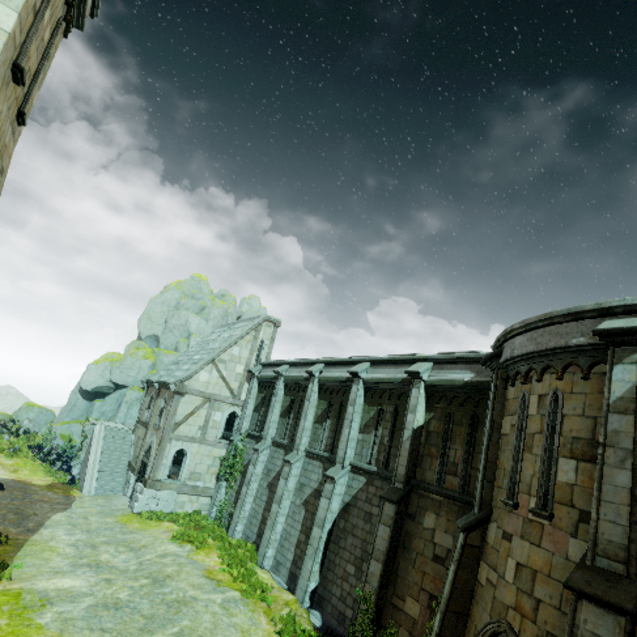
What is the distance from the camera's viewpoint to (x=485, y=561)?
9.26 metres

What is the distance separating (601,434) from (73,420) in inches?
1626

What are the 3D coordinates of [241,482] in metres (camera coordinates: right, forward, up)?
(-4.51, 24.28, -9.69)

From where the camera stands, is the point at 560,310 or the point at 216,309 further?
the point at 216,309

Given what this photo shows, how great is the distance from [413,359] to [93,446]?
933 inches

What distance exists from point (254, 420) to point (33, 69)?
20.7 metres

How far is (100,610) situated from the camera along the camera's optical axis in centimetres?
1195

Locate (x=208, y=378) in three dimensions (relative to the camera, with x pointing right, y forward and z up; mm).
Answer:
(-6849, 26432, -3867)

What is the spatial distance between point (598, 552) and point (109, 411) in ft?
129

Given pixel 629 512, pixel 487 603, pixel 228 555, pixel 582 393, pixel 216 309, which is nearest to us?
pixel 629 512

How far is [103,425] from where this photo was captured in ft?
99.5

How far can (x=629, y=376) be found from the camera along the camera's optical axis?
7.08 meters

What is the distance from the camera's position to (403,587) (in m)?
12.7

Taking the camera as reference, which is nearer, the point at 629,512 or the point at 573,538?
the point at 629,512

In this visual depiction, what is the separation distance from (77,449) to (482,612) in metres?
34.3

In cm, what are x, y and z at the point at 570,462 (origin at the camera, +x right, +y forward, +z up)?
(490, 772, -280)

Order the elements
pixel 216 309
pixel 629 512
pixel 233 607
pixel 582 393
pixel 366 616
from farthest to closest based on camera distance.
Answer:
pixel 216 309 → pixel 233 607 → pixel 366 616 → pixel 582 393 → pixel 629 512

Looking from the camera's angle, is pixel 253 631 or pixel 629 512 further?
pixel 253 631

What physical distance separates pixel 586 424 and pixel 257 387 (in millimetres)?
21710

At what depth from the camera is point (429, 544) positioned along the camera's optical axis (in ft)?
41.4

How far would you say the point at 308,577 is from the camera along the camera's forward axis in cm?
1564

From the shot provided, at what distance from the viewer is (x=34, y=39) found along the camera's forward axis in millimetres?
8498

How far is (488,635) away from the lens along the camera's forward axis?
8078mm
